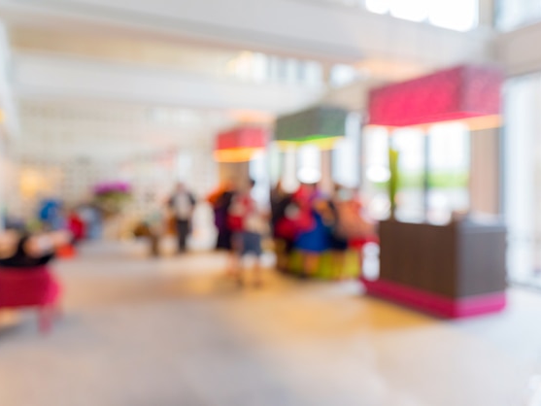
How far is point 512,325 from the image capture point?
184 inches

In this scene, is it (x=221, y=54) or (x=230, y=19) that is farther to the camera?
(x=221, y=54)

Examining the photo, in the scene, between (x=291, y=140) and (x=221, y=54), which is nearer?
(x=291, y=140)

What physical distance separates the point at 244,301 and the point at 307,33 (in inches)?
124

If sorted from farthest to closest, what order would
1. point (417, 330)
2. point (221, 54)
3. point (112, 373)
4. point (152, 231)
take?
point (221, 54) > point (152, 231) > point (417, 330) > point (112, 373)

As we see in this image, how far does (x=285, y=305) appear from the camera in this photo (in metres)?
5.45

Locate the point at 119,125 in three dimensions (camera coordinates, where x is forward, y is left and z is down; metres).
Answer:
(12.41, 4.02, -2.06)

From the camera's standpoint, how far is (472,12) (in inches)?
131

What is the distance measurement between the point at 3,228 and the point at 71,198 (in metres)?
3.49

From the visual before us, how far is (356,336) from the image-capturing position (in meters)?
4.36

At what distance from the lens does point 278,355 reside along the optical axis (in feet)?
12.6

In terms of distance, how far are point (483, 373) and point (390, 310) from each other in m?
1.80

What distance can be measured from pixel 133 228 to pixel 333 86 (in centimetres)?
561

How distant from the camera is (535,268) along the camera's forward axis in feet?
18.7

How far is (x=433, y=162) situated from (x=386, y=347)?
4.49 metres

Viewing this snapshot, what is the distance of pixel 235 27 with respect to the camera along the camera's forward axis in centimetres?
475

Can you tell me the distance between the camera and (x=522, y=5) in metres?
2.84

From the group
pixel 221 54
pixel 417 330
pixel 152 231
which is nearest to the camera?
pixel 417 330

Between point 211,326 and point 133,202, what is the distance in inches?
356

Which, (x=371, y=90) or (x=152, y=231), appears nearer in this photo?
(x=371, y=90)

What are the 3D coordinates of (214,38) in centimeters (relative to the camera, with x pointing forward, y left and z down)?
(477, 58, -168)

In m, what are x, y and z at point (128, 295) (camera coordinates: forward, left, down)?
(5.99, 1.83, 1.20)

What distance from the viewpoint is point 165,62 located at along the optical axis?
12.4m
